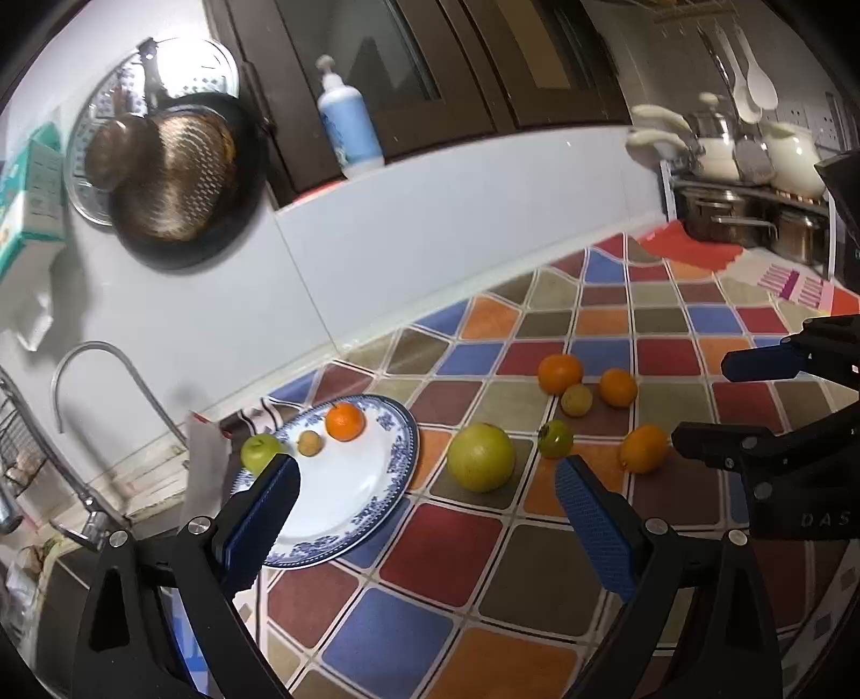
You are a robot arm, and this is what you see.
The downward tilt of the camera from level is 27 degrees.
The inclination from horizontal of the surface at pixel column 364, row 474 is 6 degrees.
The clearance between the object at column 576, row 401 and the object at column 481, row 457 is 6.4 cm.
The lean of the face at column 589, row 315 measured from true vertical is 90 degrees.
